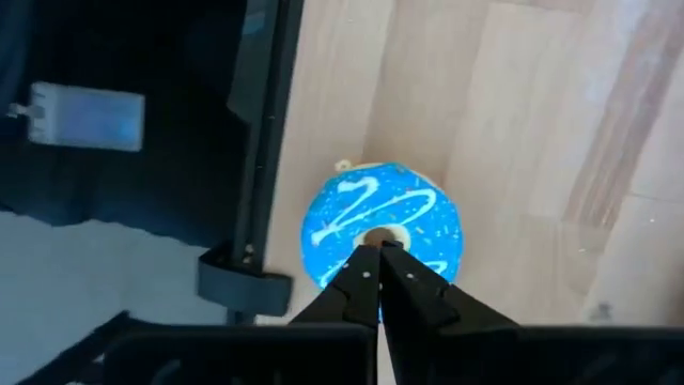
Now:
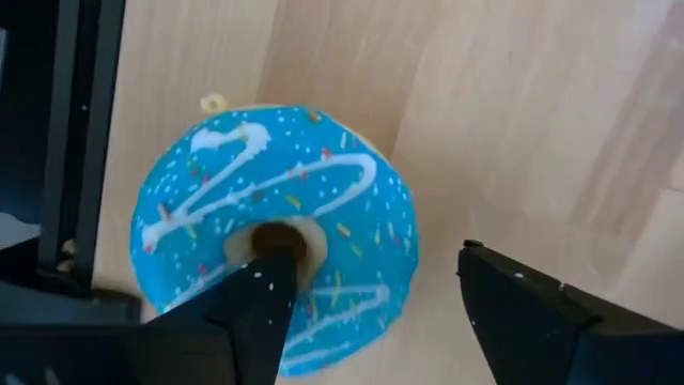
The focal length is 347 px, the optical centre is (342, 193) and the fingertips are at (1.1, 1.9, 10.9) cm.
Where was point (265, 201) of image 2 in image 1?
[377, 217]
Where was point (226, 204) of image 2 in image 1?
[357, 219]
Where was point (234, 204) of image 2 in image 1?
[361, 219]
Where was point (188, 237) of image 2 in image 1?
[336, 238]
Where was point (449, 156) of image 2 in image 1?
[480, 182]
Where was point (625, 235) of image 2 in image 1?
[602, 226]
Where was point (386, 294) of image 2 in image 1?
[445, 265]
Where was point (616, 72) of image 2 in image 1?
[580, 125]
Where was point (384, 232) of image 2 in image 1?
[442, 230]
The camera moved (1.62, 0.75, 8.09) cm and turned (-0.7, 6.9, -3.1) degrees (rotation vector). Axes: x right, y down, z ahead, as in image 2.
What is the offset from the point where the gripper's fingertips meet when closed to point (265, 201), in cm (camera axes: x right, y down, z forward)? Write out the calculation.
In image 1: (377, 217)
Lens distortion: small
With the camera's turn undone = (377, 217) rotated by (0.7, -6.9, 3.1) degrees = (334, 213)
Parallax in x = 334 − 265 = 69 px
Pixels from centre = 334 − 342 = -8 px
Depth = (focal length × move right − pixels from centre × move ahead) / parallax = (347 × 1.62 − (-8) × 8.09) / 69 = (562.14 − (-64.72)) / 69 = 626.86 / 69 = 9.1 cm
Right of the camera = (x − centre x) × depth / focal length = (265 − 342) × 9.1 / 347 = -2.0 cm
Down from the camera = (y − centre y) × depth / focal length = (201 − 193) × 9.1 / 347 = 0.2 cm
From the fingertips = (right, down, depth) − fingertips = (-2.0, 0.2, 9.1) − (1.1, 1.9, 10.9) = (-3.1, -1.7, -1.8) cm
Between the fingers? no
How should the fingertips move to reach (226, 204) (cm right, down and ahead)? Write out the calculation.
In image 1: (357, 219)
Lens distortion: small
With the camera's turn undone = (357, 219) rotated by (0.7, -6.9, 3.1) degrees = (314, 214)
Parallax in x = 314 − 226 = 88 px
Pixels from centre = 314 − 342 = -28 px
Depth = (focal length × move right − pixels from centre × move ahead) / parallax = (347 × 1.62 − (-28) × 8.09) / 88 = (562.14 − (-226.52)) / 88 = 788.66 / 88 = 9.0 cm
Right of the camera = (x − centre x) × depth / focal length = (226 − 342) × 9.0 / 347 = -3.0 cm
Down from the camera = (y − centre y) × depth / focal length = (204 − 193) × 9.0 / 347 = 0.3 cm
From the fingertips = (right, down, depth) − fingertips = (-3.0, 0.3, 9.0) − (1.1, 1.9, 10.9) = (-4.1, -1.6, -1.9) cm
Between the fingers? no
